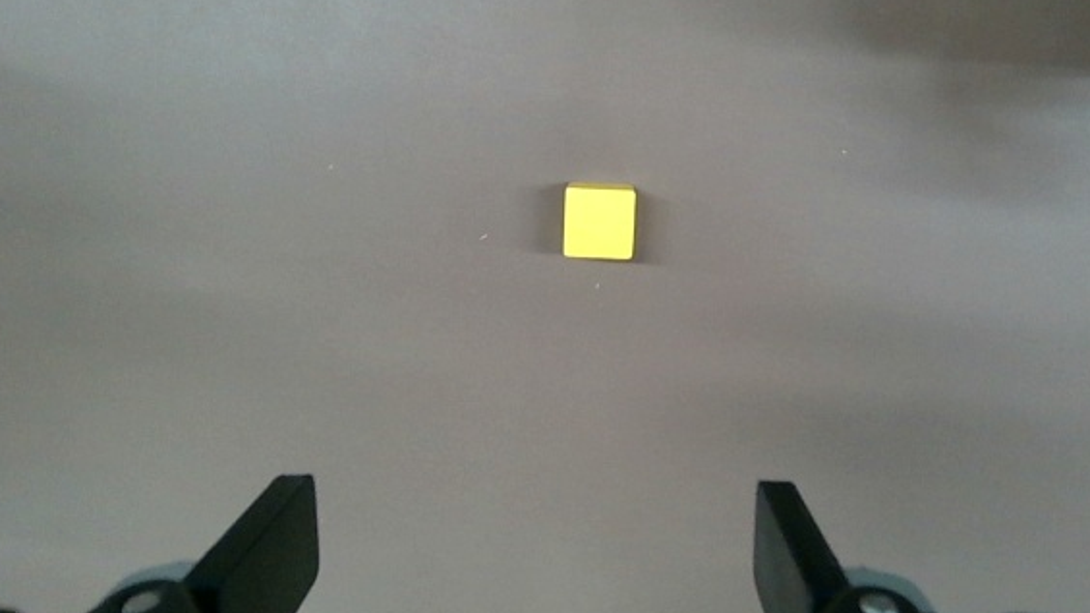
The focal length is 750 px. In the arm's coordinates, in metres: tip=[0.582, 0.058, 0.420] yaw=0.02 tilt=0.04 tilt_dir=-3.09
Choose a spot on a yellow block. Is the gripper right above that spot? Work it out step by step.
Yellow block: at (598, 233)
Where the gripper would land: (591, 249)
Error right in the image ~ 0.004 m
Error up in the image ~ 0.012 m
Image right, in the arm's axes = (cos(yaw), sin(yaw)) = (cos(0.02), sin(0.02)) = (1.000, 0.020)
Image up, in the arm's axes = (-sin(yaw), cos(yaw)) = (-0.020, 1.000)
Move = error right * image right + error up * image up = 0.004 * (1.000, 0.020) + 0.012 * (-0.020, 1.000) = (0.004, 0.012) m
New position = tip + move = (0.582, 0.058) + (0.004, 0.012) = (0.586, 0.070) m
Length of the move = sqrt(0.004**2 + 0.012**2) = 0.013 m
Lined up (within 0.02 m)? 0.013 < 0.02, so yes
